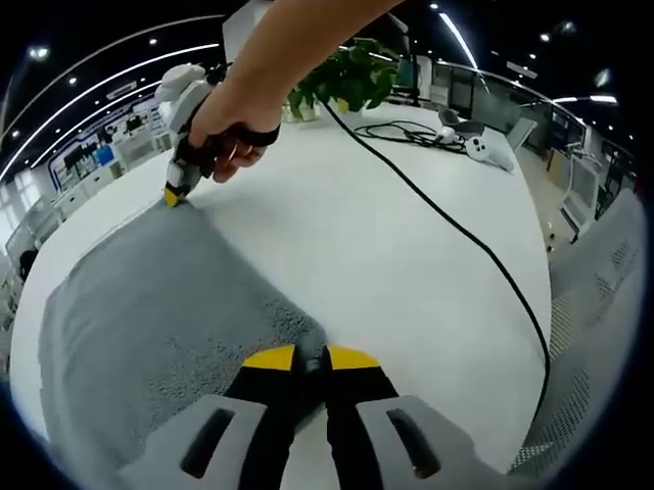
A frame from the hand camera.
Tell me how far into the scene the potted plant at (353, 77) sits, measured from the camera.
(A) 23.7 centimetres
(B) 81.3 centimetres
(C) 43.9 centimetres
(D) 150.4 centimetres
(C) 43.9 centimetres
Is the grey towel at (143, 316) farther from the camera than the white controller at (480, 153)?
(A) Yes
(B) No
(B) No
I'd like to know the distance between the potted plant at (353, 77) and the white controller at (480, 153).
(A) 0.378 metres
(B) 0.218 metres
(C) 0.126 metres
(A) 0.378 metres
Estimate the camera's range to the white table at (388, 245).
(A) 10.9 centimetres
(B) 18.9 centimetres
(B) 18.9 centimetres
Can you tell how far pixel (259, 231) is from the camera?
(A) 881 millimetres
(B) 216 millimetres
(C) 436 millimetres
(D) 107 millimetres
(B) 216 millimetres
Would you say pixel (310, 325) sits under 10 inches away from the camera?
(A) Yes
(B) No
(A) Yes
